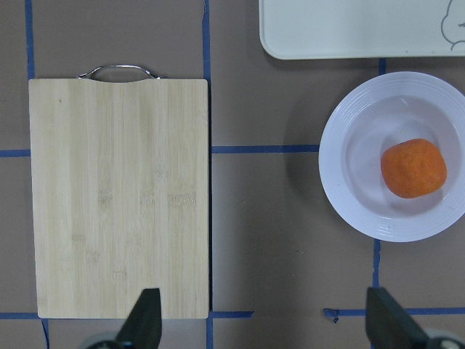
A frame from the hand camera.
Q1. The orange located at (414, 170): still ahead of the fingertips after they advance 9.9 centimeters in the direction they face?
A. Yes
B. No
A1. A

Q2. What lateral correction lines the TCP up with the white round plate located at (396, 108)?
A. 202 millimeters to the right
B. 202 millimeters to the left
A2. A

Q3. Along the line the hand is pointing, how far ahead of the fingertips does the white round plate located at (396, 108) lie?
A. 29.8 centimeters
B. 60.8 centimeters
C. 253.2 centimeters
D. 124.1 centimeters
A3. A

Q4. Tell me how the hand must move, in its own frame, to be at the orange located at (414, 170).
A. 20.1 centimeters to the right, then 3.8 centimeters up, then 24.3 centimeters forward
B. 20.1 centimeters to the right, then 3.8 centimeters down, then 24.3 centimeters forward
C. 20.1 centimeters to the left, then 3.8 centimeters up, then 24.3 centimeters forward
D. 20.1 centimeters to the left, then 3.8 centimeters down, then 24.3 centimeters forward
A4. A

